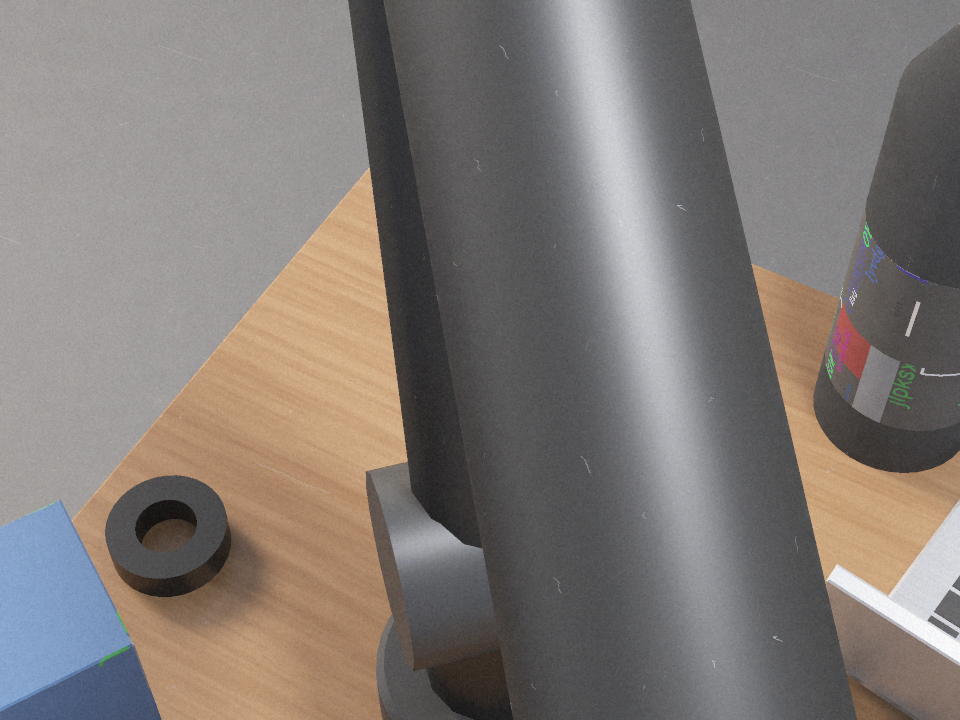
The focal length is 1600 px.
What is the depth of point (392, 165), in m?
0.539
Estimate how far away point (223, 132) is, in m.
2.131
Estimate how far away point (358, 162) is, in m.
2.097
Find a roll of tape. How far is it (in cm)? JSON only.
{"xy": [177, 563], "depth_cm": 81.6}
